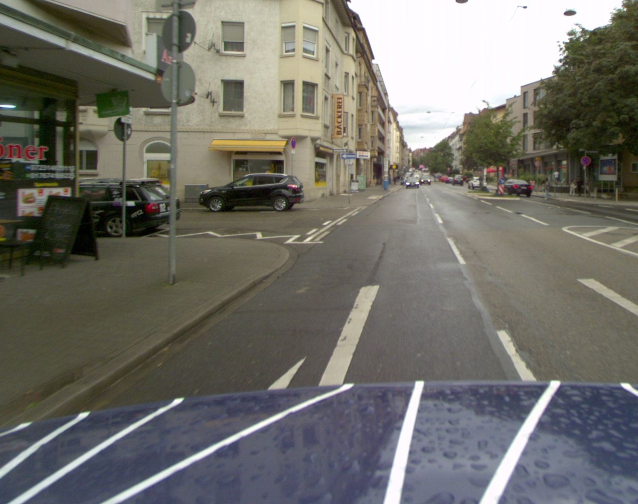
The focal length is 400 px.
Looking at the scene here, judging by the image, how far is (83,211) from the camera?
7.19 metres

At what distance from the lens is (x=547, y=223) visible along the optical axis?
12.1m

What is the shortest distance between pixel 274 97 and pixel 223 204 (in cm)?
709

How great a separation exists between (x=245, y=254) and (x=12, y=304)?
3961 millimetres

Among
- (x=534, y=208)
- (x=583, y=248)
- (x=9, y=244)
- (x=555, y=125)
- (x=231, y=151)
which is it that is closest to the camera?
(x=9, y=244)

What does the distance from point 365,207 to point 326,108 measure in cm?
884

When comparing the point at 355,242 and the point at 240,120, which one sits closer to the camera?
the point at 355,242

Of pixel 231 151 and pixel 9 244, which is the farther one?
pixel 231 151

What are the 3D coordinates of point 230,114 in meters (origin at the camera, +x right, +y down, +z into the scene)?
(-4.49, -7.38, 22.40)

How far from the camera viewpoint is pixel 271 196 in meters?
18.7

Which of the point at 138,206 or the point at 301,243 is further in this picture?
the point at 138,206

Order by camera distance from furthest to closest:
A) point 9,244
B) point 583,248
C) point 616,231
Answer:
1. point 616,231
2. point 583,248
3. point 9,244

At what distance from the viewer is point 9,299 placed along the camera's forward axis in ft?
20.3

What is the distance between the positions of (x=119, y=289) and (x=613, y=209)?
21.2m

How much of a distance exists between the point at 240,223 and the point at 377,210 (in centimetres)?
610

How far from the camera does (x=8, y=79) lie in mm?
6574

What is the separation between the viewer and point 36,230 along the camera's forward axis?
22.5 ft

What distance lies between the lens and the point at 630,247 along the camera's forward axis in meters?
7.82

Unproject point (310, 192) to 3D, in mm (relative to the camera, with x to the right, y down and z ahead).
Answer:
(-291, -3275, 22640)

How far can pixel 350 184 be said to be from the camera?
35.0 metres

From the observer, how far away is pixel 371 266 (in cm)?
769

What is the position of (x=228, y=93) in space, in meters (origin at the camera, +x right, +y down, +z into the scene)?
(-4.80, -8.77, 22.99)

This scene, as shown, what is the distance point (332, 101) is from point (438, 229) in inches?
688
